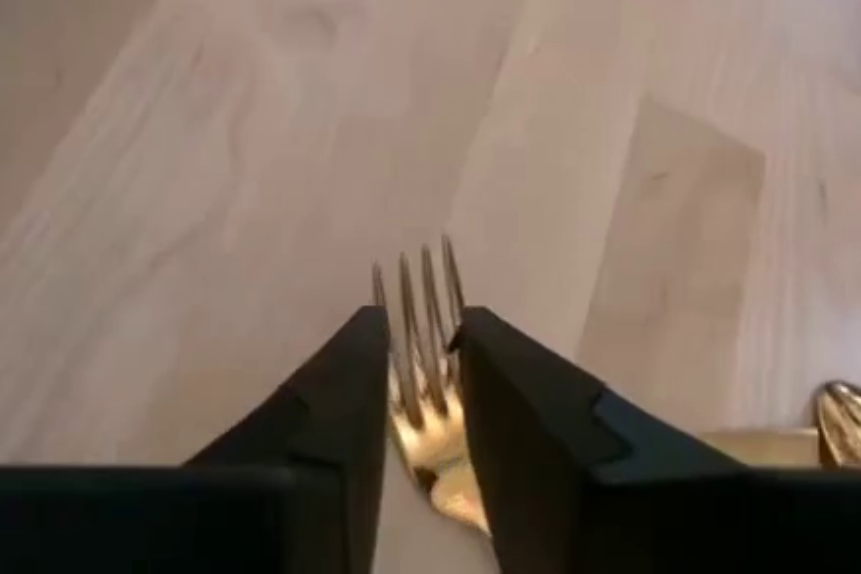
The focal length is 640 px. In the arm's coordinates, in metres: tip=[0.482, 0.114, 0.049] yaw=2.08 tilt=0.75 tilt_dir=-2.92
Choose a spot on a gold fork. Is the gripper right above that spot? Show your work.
Gold fork: pixel (418, 358)
Going straight down, the gripper lands at: (365, 374)
Gap right in the image ≈ 0.013 m
Gap up in the image ≈ 0.004 m
Image right, in the arm's axes = (cos(yaw), sin(yaw)) = (cos(2.08), sin(2.08)) = (-0.487, 0.873)
Image up, in the arm's axes = (-sin(yaw), cos(yaw)) = (-0.873, -0.487)
Move = gap right × image right + gap up × image up = 0.013 × (-0.487, 0.873) + 0.004 × (-0.873, -0.487) = (-0.010, 0.009) m
Goal = tip + move = (0.482, 0.114) + (-0.010, 0.009) = (0.472, 0.123) m
Length of the move = √((-0.010)² + 0.009²) = 0.013 m
Lined up (within 0.02 m)? 0.013 < 0.02, so yes
